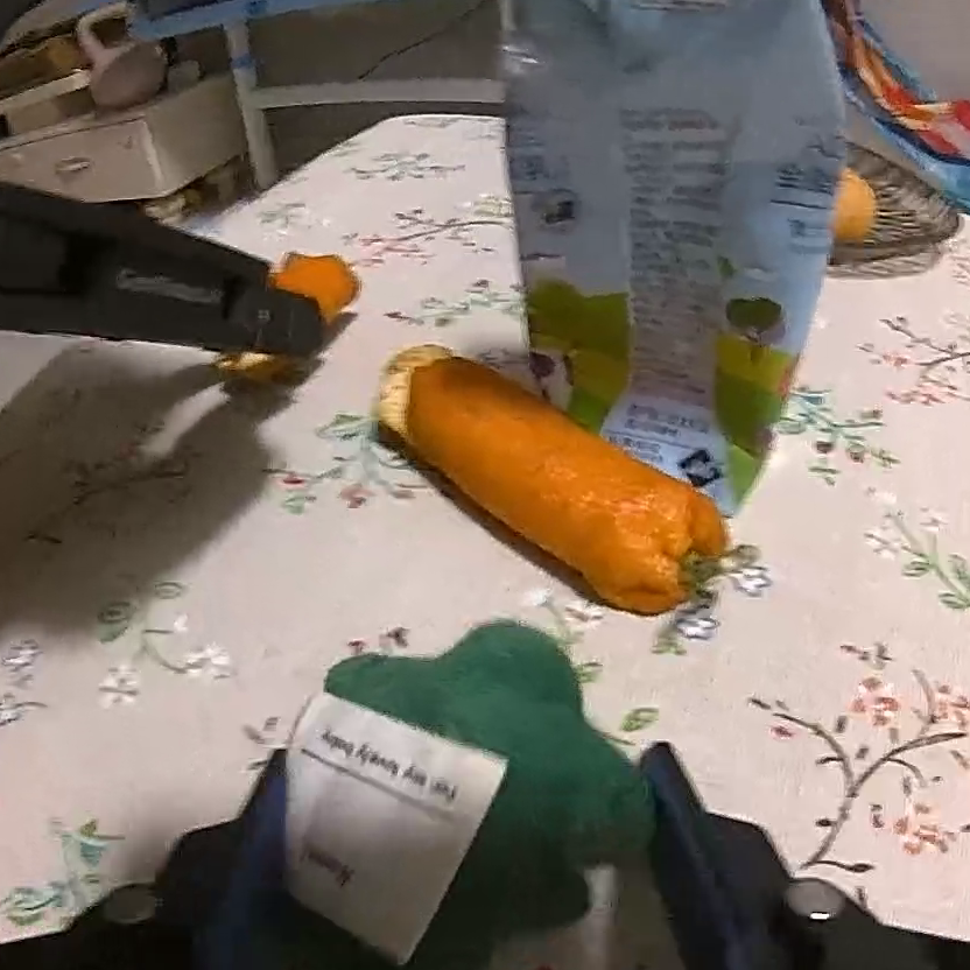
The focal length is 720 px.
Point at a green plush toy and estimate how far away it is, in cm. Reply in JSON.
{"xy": [573, 808], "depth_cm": 9.8}
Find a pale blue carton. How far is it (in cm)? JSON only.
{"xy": [676, 150], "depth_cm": 10.1}
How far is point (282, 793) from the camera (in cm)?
10.4
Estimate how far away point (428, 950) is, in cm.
9.9
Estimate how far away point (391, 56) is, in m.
1.13
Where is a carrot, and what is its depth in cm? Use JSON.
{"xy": [624, 525], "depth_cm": 13.8}
